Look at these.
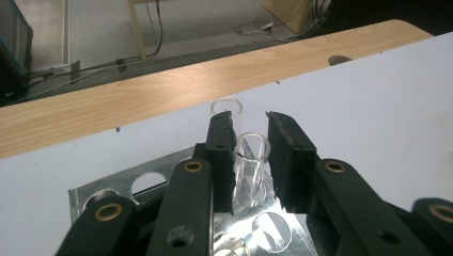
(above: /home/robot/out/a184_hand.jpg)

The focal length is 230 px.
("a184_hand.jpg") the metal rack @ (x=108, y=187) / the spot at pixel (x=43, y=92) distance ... 139.0 cm
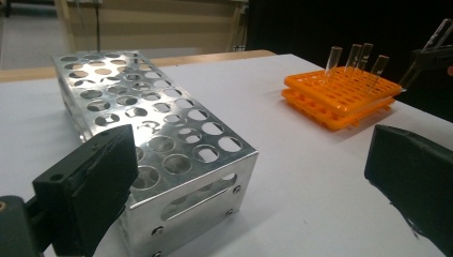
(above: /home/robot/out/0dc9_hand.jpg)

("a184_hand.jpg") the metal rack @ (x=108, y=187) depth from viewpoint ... 19.8 cm
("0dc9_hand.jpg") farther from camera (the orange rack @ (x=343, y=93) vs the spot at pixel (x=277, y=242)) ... the orange rack @ (x=343, y=93)
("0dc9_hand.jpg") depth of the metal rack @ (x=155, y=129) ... 18.4 cm
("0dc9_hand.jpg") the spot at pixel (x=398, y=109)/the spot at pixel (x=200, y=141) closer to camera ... the spot at pixel (x=200, y=141)
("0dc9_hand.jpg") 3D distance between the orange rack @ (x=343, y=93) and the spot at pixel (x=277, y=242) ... 28.8 cm
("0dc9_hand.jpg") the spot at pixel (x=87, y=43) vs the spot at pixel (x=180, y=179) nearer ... the spot at pixel (x=180, y=179)
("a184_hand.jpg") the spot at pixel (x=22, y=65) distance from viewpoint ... 121.5 cm
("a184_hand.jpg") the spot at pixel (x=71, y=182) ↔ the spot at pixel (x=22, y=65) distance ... 143.8 cm
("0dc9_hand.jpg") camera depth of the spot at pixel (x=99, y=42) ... 141.1 cm
